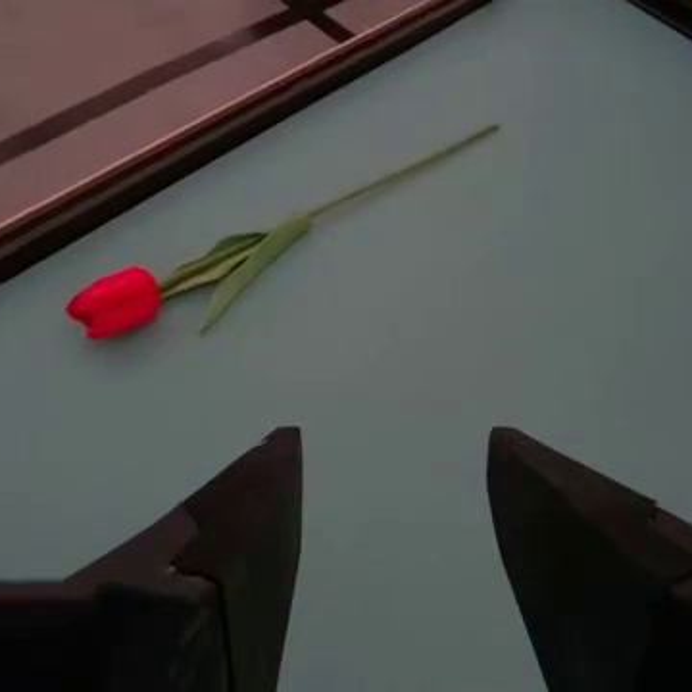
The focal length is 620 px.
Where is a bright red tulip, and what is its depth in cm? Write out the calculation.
Pixel: (114, 306)
Edges: (79, 322), (157, 284)
Span in pixels = sqrt((157 - 79)^2 + (322 - 284)^2) = 87 px
Physical span: about 4.5 cm
Distance from the camera = focal length * physical span / span in pixels = 620 * 4.5 / 87 = 32.1 cm
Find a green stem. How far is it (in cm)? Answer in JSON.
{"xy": [456, 147], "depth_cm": 45.2}
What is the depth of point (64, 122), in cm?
162.5
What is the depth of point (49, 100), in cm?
165.9
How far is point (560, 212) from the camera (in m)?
0.430
